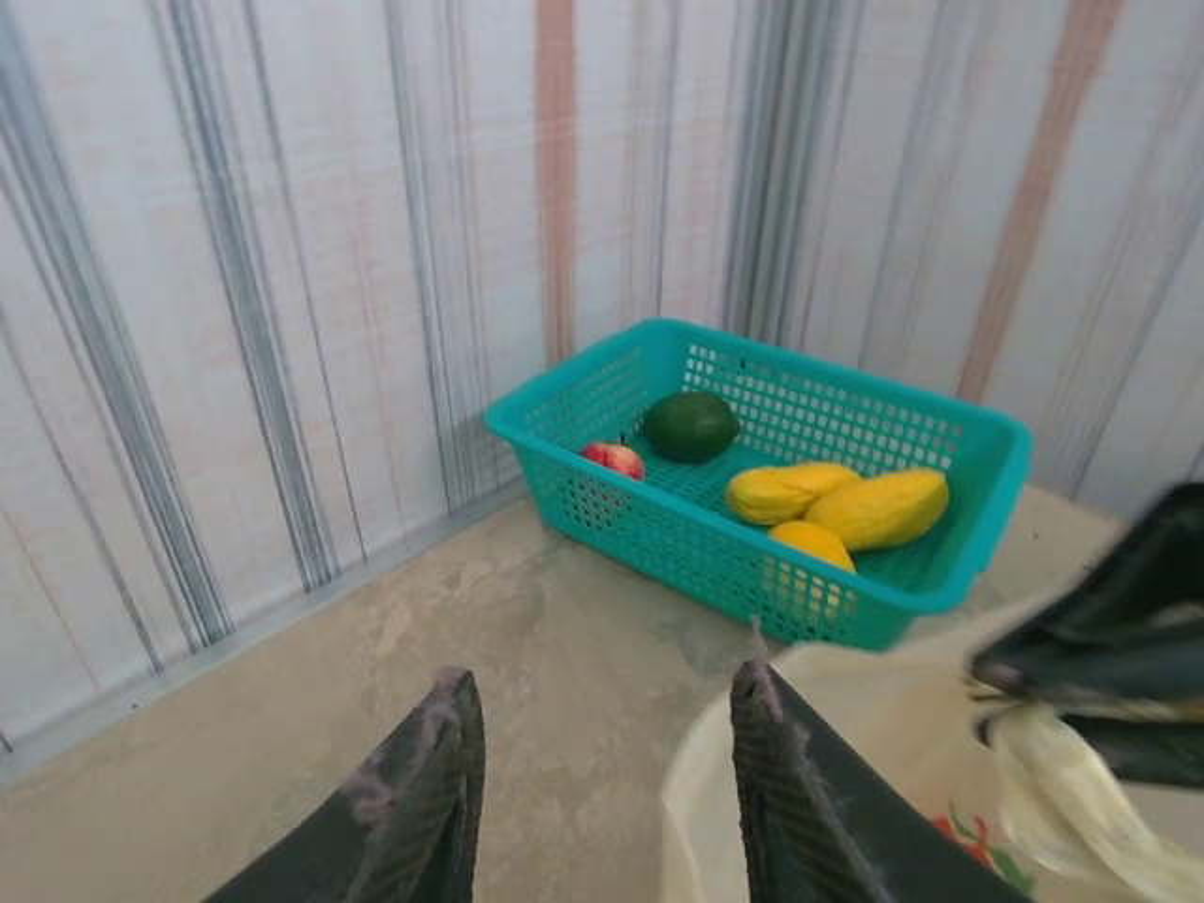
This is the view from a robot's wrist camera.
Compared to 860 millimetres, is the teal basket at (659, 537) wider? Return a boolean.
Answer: False
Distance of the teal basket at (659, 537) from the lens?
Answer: 510 millimetres.
